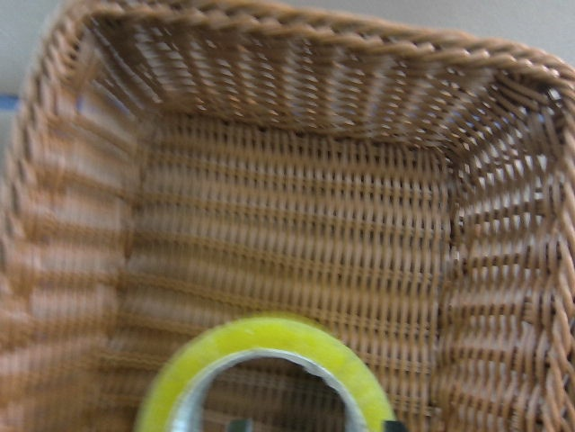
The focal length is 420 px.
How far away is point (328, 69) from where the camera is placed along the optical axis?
0.663ft

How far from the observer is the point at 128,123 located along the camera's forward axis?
23.0 centimetres

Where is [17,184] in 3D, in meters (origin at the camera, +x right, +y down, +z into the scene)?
(-0.113, -0.014, 0.174)

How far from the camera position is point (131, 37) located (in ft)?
0.639

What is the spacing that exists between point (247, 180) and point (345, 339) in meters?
0.102

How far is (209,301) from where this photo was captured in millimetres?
226

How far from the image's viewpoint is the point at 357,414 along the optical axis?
6.47 inches

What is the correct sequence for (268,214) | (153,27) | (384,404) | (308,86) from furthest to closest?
1. (268,214)
2. (308,86)
3. (153,27)
4. (384,404)

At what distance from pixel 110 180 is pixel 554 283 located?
0.217 metres

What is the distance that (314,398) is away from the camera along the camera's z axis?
0.217 metres

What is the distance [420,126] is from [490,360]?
12.2cm

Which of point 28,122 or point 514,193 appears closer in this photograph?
point 28,122

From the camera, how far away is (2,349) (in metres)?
0.175

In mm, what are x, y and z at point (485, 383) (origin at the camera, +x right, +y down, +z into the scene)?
(92, 77, 195)

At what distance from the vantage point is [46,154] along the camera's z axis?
18.4 centimetres

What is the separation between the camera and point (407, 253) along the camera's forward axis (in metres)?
0.227

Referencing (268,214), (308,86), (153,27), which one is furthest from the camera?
(268,214)

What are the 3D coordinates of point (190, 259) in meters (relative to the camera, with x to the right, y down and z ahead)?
(-0.053, 0.022, 0.228)

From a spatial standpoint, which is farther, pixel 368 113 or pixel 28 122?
pixel 368 113

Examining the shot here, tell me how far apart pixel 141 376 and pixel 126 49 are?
16.4 cm

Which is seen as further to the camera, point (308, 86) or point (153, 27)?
point (308, 86)

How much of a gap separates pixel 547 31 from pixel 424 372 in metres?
0.221

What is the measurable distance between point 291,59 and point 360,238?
0.329 feet
